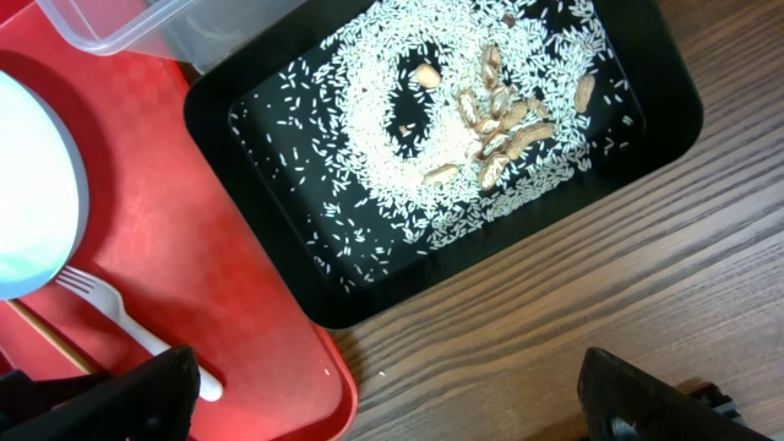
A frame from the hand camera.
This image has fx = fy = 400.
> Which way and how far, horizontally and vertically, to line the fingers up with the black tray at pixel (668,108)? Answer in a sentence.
To line the gripper up with the black tray at pixel (668,108), it should move 16.9 cm to the right and 3.3 cm up.
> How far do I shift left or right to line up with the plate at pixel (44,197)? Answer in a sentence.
The lateral move that lines the hand up with the plate at pixel (44,197) is 27.3 cm to the left.
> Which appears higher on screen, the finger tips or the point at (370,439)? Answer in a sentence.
The finger tips are higher in the photo.
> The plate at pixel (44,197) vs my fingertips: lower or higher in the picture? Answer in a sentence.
The plate at pixel (44,197) is higher in the picture.
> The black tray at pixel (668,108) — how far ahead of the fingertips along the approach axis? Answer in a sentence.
In the gripper's forward direction, the gap from the tips to the black tray at pixel (668,108) measures 17.6 cm.
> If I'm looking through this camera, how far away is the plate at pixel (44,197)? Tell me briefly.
The depth of the plate at pixel (44,197) is 31.1 cm.
